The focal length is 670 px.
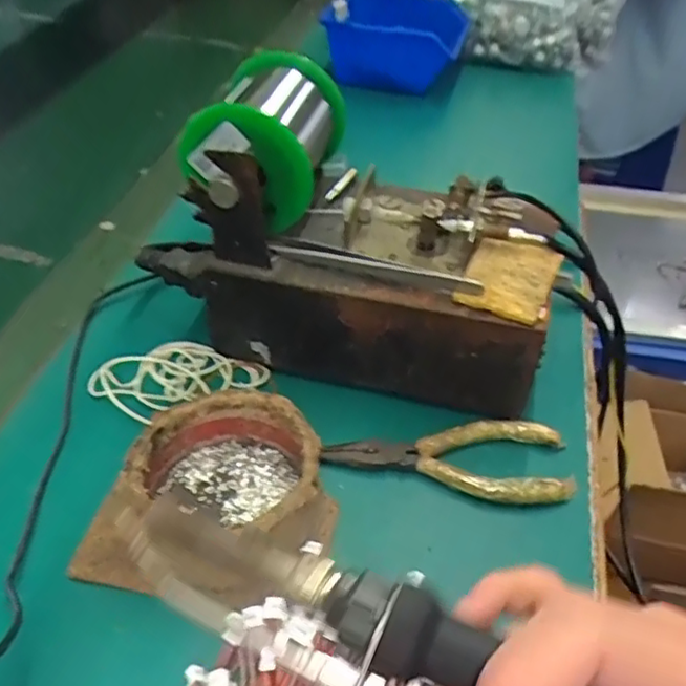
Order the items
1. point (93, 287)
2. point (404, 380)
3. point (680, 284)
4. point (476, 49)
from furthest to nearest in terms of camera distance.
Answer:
point (680, 284) → point (476, 49) → point (93, 287) → point (404, 380)

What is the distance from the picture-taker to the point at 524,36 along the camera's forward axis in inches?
28.67

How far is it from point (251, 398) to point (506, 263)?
5.74 inches

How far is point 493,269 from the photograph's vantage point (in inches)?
13.45

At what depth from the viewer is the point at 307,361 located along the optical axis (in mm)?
377

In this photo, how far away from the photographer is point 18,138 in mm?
919

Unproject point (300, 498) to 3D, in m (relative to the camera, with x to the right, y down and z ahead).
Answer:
(-0.018, 0.066, 0.283)

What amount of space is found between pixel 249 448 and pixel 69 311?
16.5cm

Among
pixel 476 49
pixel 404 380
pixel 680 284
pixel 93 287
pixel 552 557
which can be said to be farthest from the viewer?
pixel 680 284

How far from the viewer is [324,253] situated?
1.146 ft

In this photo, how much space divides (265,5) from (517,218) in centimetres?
66.4

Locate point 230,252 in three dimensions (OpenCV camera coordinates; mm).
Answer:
(-58, -47, 348)

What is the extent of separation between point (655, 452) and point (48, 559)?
2.635 feet

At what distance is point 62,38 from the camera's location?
3.606 ft

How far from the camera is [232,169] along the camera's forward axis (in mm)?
313

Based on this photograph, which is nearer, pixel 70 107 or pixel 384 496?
pixel 384 496

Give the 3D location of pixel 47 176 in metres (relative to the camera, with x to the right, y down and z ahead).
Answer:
(-0.401, -0.226, 0.924)

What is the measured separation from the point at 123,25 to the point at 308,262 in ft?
3.323

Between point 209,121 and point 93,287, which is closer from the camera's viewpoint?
point 209,121

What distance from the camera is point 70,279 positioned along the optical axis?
0.439 meters

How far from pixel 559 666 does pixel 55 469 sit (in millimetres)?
278

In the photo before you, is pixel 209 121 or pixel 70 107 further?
pixel 70 107

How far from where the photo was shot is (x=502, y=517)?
1.078ft
